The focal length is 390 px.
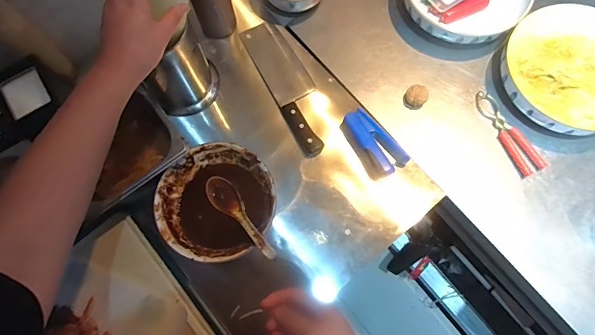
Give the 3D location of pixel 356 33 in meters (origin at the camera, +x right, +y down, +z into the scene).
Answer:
(0.111, -0.254, 0.732)

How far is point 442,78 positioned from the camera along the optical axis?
2.274 feet

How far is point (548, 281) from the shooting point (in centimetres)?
60.7

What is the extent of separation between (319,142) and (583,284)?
1.520ft

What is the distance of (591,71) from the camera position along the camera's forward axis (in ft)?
2.146

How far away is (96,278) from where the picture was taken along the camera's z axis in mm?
577

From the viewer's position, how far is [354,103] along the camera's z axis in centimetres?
68.1

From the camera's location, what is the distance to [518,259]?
62.3 centimetres

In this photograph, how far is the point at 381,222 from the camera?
0.610 m

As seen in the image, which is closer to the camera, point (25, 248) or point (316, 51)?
point (25, 248)

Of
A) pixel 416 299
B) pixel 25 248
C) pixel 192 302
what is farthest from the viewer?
pixel 416 299

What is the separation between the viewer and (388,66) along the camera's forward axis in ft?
2.323

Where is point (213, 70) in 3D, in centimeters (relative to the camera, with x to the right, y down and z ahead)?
(-15.0, -17.2, 68.5)

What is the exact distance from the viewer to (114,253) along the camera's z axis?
23.14 inches

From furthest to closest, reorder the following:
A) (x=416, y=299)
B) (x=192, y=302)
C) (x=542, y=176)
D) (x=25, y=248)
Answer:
(x=416, y=299), (x=542, y=176), (x=192, y=302), (x=25, y=248)

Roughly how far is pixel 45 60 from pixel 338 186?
51.9 cm

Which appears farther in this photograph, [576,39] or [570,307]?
[576,39]

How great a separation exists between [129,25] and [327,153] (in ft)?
1.153

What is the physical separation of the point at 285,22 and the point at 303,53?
77mm

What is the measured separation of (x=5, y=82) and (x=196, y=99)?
27.7 centimetres

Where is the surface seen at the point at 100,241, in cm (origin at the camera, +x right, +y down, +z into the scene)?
(-30.3, 11.3, 59.3)

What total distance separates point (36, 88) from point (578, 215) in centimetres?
86.5
